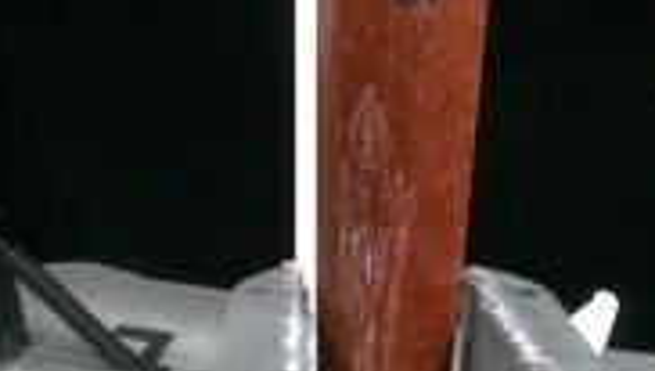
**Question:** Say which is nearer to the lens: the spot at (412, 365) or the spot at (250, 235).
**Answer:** Should be the spot at (412, 365).

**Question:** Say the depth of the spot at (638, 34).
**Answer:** The spot at (638, 34) sits about 118cm away.

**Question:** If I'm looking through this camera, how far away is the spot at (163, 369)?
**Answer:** The depth is 165cm.

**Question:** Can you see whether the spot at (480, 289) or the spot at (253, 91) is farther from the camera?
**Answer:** Looks like the spot at (253, 91).

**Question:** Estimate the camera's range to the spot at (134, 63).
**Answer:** The spot at (134, 63) sits about 145cm away.

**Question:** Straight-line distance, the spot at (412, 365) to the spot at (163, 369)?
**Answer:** The distance is about 164cm.

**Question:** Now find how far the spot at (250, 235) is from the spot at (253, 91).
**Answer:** 29cm or so.

